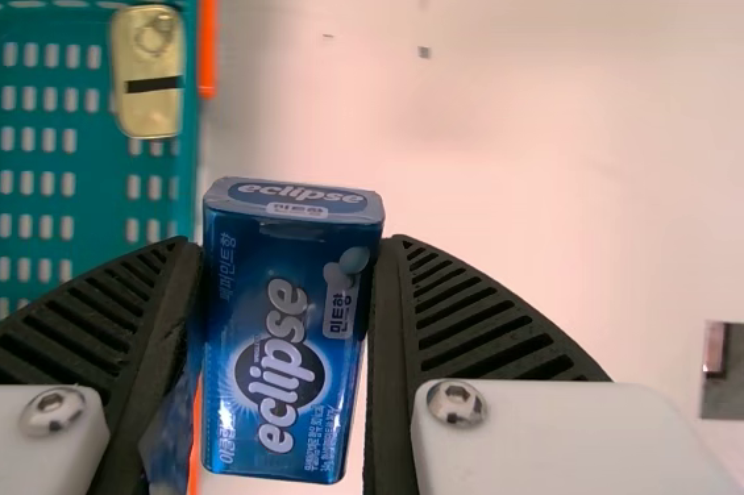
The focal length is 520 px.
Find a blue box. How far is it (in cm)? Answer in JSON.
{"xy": [291, 249], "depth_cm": 11.1}
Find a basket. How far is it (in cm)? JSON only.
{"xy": [28, 190], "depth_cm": 43.8}
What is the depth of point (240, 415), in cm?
12.4
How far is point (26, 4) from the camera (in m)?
0.41
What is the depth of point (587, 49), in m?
0.31
